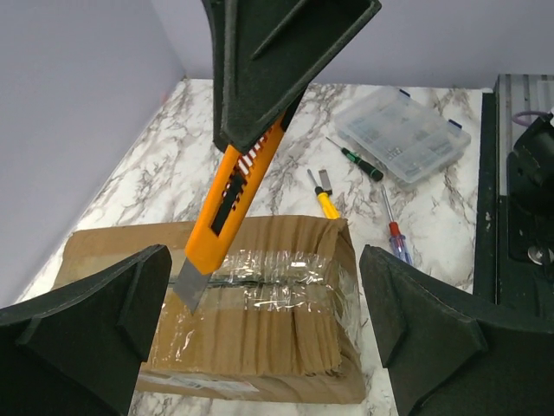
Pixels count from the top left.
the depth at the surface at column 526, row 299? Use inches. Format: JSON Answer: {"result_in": 17.1}
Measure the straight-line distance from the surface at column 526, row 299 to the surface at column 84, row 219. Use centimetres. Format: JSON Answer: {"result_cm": 75.8}
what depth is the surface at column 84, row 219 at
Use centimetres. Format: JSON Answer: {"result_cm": 67.6}
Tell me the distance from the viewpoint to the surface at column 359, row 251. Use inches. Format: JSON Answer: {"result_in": 20.3}
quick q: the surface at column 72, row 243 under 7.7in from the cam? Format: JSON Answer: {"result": false}
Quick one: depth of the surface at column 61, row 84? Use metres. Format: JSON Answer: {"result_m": 0.613}
